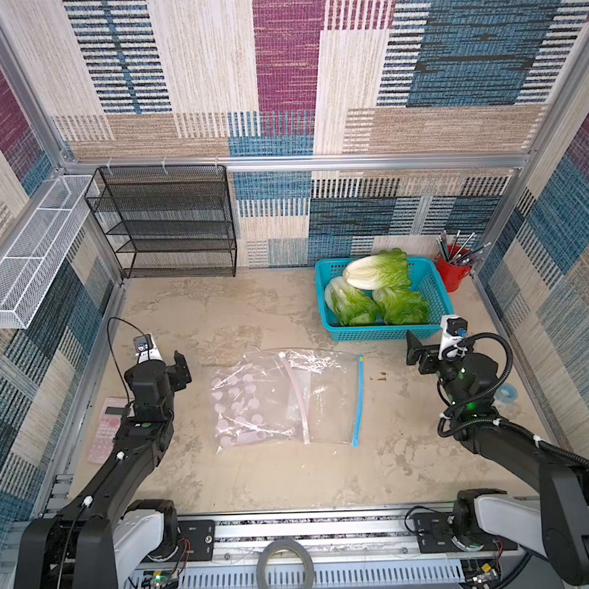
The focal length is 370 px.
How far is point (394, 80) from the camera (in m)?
0.823
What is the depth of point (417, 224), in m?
1.151
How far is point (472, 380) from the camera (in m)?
0.665
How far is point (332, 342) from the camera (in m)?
1.051
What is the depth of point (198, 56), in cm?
77.5
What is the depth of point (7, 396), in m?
0.768
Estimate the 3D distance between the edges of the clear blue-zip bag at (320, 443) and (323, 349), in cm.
24.5
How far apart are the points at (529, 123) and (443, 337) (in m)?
0.598
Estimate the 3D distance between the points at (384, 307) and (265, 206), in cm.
44.8
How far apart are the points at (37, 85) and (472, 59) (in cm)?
94.4
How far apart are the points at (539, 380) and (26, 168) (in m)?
1.353
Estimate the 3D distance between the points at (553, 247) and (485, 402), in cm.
48.8
